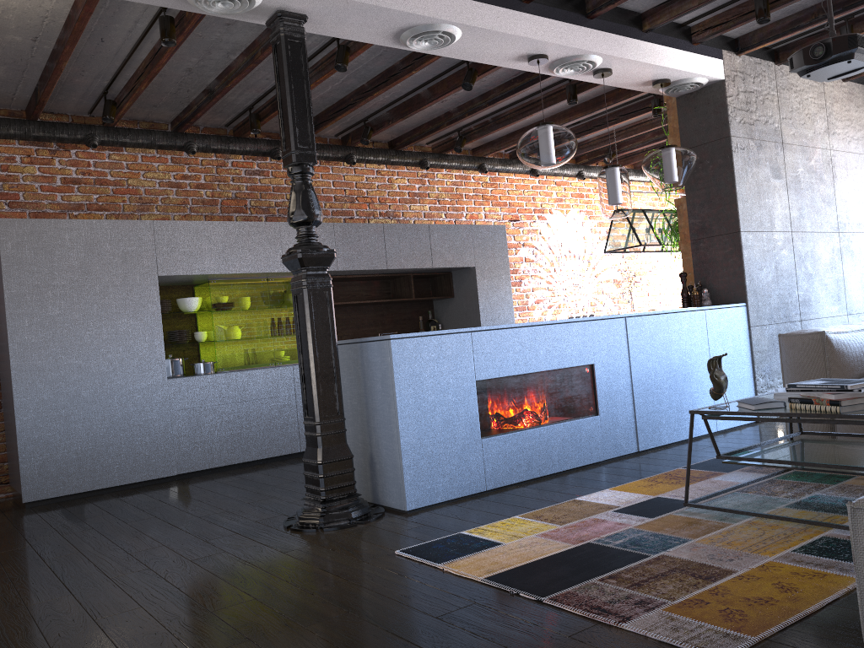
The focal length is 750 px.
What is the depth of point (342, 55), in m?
4.593
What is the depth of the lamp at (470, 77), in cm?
522.1
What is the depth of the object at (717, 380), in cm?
305.7
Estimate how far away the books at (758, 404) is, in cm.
298.5
